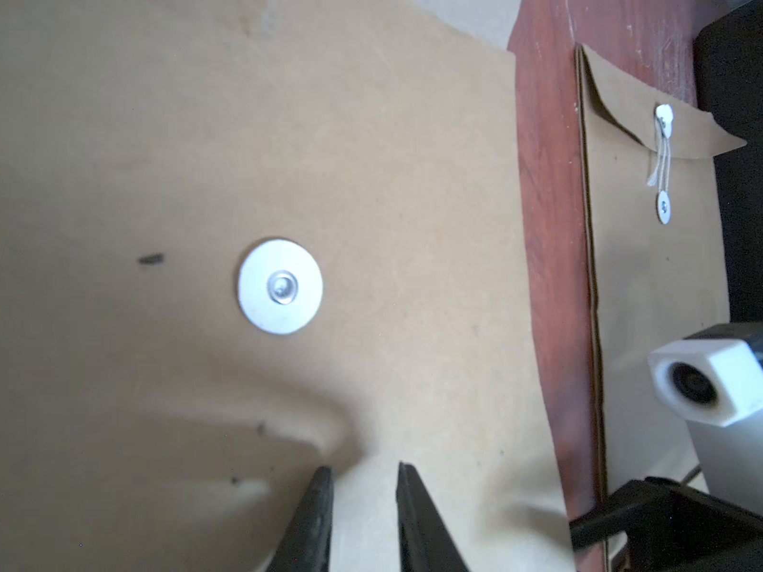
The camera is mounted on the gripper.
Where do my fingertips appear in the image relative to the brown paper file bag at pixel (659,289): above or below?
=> below
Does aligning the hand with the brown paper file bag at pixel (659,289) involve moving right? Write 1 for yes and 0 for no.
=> 1
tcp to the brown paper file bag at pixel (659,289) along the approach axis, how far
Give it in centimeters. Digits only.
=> 15.3
